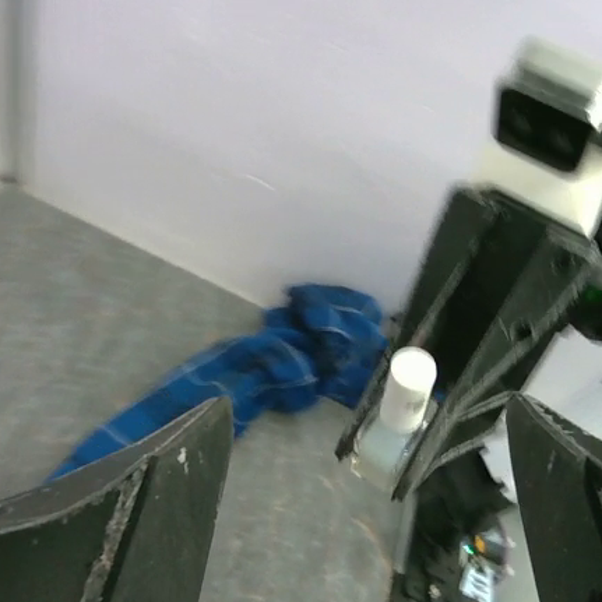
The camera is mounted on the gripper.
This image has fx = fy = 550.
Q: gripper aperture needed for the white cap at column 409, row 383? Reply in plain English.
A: Approximately 1.6cm.
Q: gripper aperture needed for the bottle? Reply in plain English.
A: Approximately 1.7cm.
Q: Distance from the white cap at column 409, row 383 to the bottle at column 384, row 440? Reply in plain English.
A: approx 3.4cm
